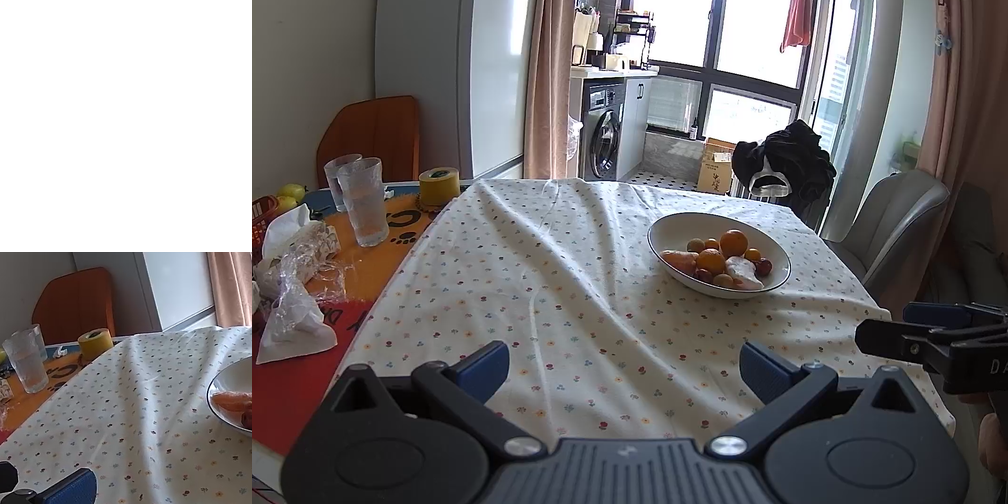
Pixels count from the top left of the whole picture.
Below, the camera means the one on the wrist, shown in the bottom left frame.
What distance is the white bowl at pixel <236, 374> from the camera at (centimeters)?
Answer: 46.3
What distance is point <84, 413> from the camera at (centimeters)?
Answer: 55.4
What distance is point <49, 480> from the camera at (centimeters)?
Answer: 42.7
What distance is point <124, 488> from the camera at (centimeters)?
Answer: 37.1
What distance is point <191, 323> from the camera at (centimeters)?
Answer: 136.0
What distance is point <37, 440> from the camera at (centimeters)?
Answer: 52.4
